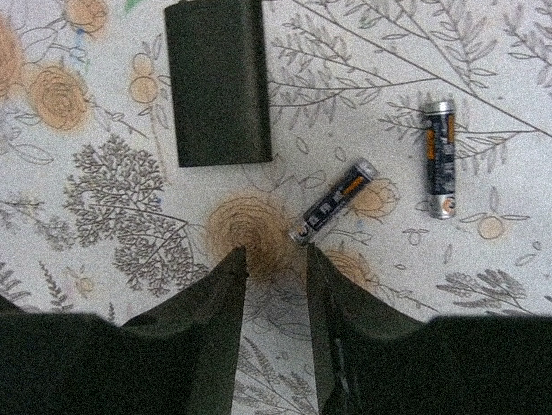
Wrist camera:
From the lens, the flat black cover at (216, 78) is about 5.3 in away.
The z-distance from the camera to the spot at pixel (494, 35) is 4.7 in.
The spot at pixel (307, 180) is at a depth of 5.7 in.
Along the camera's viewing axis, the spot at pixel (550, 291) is 5.4 in out.
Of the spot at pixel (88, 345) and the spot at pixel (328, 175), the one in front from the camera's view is the spot at pixel (88, 345).
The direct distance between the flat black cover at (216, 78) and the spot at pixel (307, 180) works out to 2.1 in.
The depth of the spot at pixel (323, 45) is 5.2 in.
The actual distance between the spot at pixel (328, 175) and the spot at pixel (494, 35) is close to 2.9 in.
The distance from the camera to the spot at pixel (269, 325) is 6.5 in.
